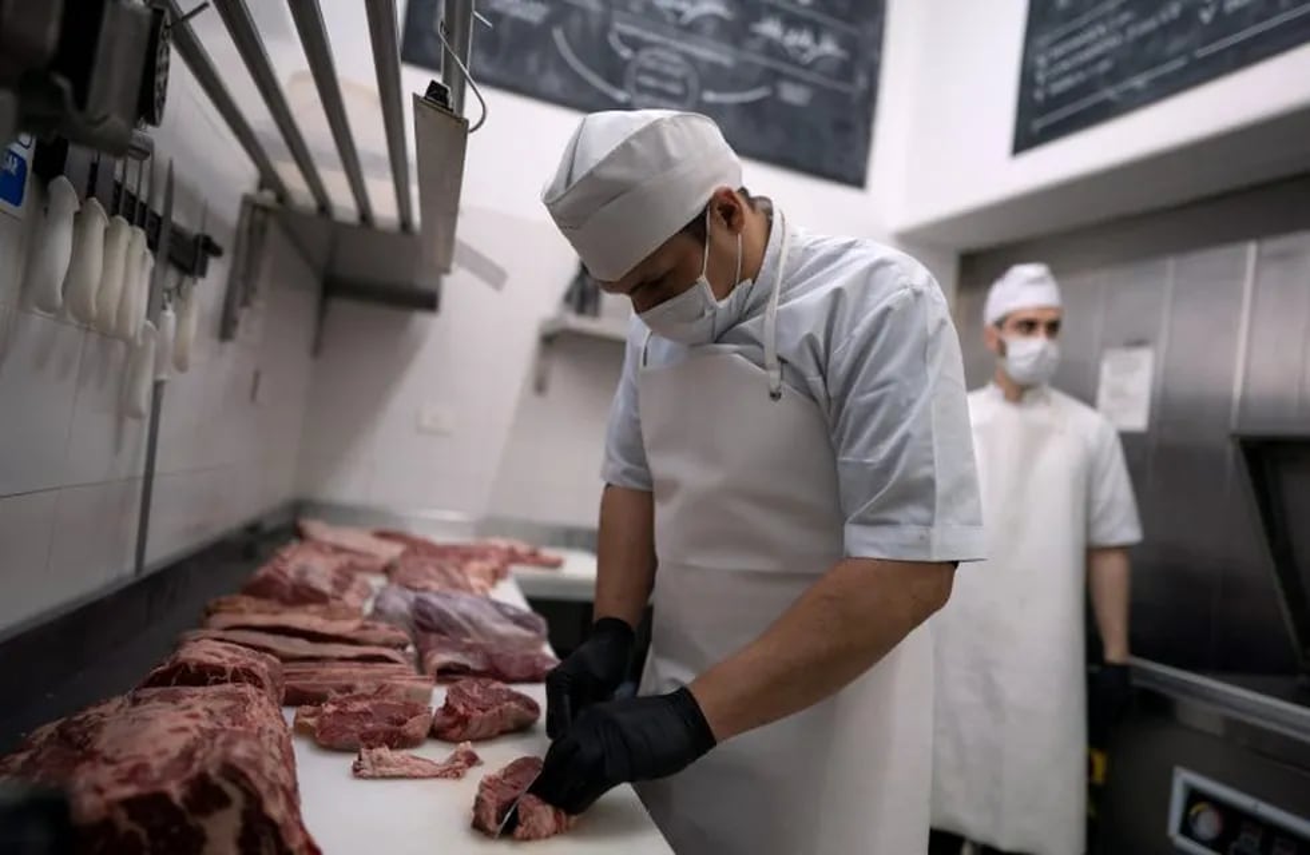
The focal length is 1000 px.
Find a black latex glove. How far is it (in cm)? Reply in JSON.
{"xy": [623, 747], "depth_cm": 105.7}
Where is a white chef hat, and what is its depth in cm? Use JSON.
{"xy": [635, 182], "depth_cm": 119.4}
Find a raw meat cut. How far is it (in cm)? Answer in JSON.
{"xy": [300, 645], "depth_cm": 138.2}
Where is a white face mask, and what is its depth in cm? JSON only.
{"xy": [697, 306], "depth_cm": 127.9}
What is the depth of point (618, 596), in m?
1.519
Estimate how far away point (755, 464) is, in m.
1.292
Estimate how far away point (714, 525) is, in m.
1.336
